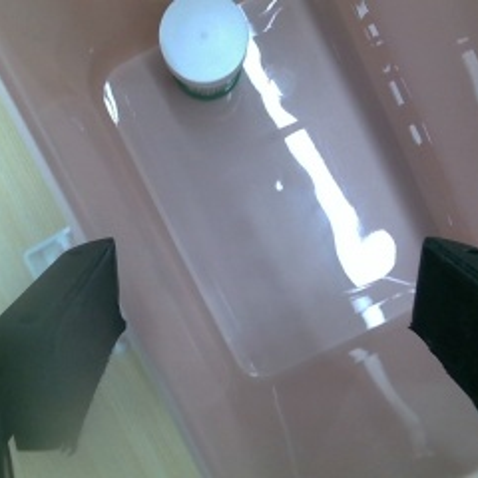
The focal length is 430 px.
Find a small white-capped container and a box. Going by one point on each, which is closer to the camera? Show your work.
Small white-capped container: at (206, 38), depth ≈ 19.0 cm
Box: at (285, 218), depth ≈ 25.6 cm
Compare the depths: 19.0 < 25.6
Closer: small white-capped container
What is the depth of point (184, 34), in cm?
19.0
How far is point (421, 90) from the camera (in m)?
0.227
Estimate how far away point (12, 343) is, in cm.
6.6
